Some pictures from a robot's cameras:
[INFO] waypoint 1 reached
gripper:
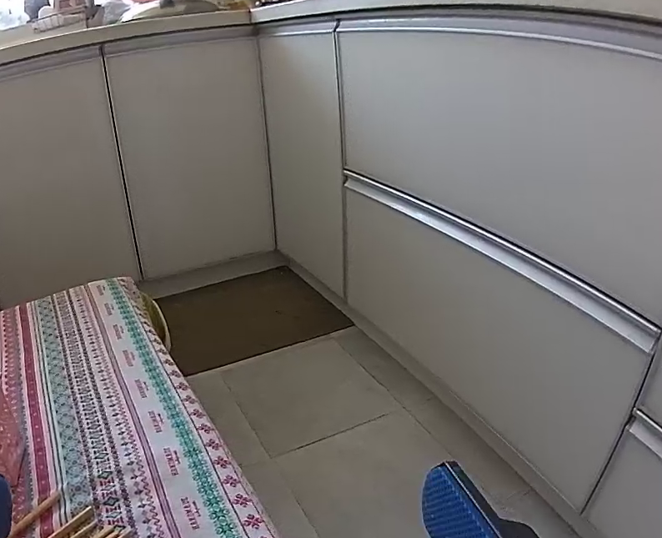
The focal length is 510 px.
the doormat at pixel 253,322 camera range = 130 cm.
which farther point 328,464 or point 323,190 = Point 323,190.
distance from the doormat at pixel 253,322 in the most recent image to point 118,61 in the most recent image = 74 cm.
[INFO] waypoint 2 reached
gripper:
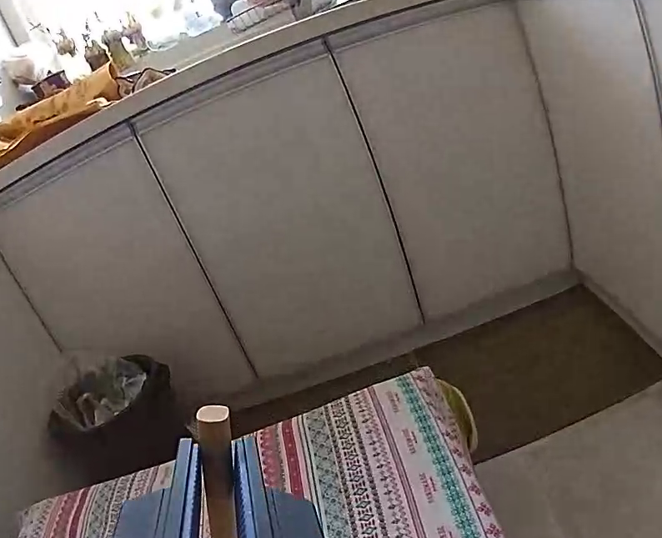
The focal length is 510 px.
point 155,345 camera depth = 108 cm.
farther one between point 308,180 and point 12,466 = Point 308,180.
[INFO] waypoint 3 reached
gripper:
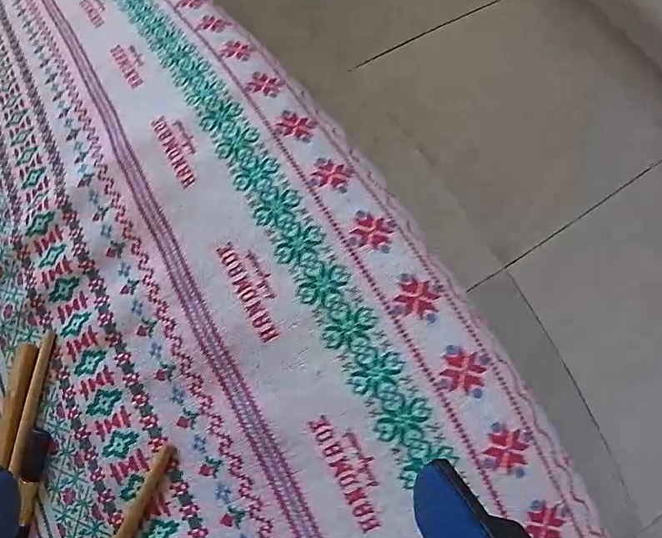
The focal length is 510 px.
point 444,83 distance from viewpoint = 57 cm.
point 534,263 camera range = 49 cm.
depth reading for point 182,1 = 25 cm.
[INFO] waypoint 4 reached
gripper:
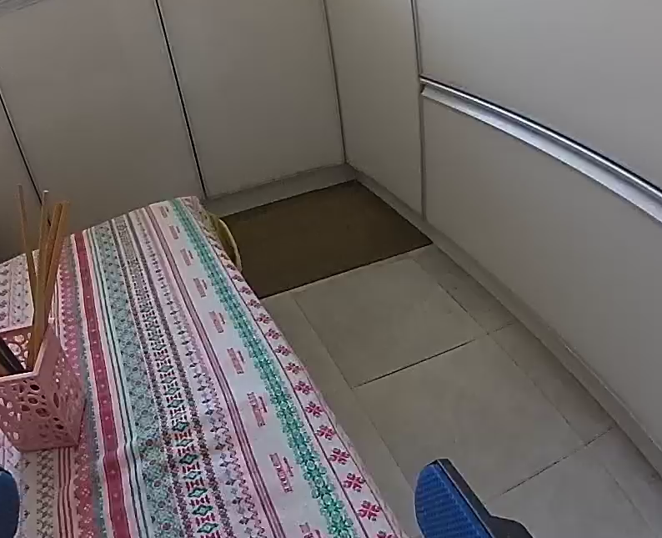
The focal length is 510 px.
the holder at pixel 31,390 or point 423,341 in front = The holder at pixel 31,390.
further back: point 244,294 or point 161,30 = Point 161,30.
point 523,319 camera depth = 93 cm.
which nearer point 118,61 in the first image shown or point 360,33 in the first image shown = Point 360,33 in the first image shown.
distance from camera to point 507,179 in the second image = 104 cm.
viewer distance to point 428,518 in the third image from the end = 45 cm.
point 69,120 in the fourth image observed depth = 104 cm.
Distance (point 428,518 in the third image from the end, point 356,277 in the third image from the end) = 67 cm.
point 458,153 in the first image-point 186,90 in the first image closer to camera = Point 458,153 in the first image.
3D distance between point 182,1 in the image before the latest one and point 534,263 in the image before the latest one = 40 cm.
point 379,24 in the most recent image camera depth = 99 cm.
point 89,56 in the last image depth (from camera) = 99 cm.
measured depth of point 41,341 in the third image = 19 cm.
